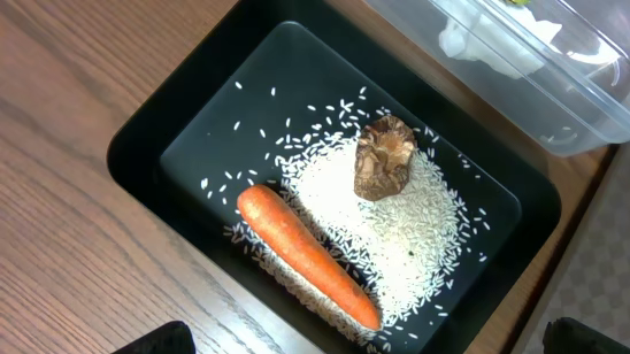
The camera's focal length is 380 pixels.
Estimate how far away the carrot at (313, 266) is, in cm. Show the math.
Actual span ≈ 12.8 cm
Edges: (246, 189), (366, 327)
Span in pixels = √((366 − 246)² + (327 − 189)²) = 183 px
Depth = focal length × actual span / span in pixels = 380 × 12.8 / 183 = 26.6 cm
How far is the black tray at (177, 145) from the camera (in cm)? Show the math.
Actual span ≈ 27.2 cm
Edges: (184, 62), (492, 311)
Span in pixels = √((492 − 184)² + (311 − 62)²) = 396 px
Depth = focal length × actual span / span in pixels = 380 × 27.2 / 396 = 26.1 cm
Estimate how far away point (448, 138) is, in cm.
29.3
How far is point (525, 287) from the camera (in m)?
0.29
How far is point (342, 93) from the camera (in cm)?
29.5
